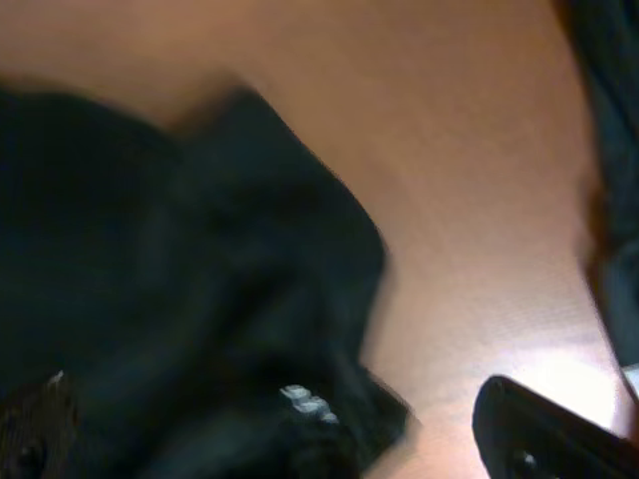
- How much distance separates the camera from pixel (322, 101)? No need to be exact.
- 0.27 m
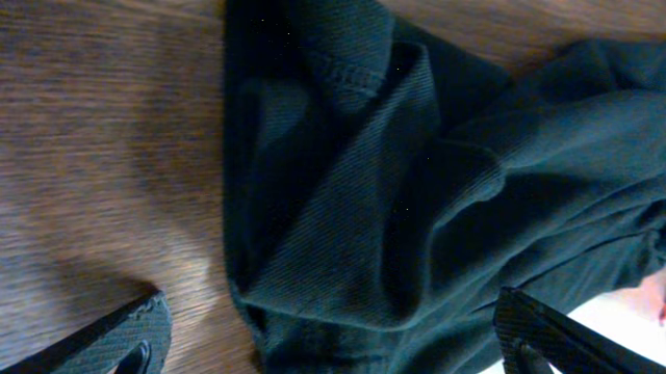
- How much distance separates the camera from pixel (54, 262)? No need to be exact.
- 0.08 m
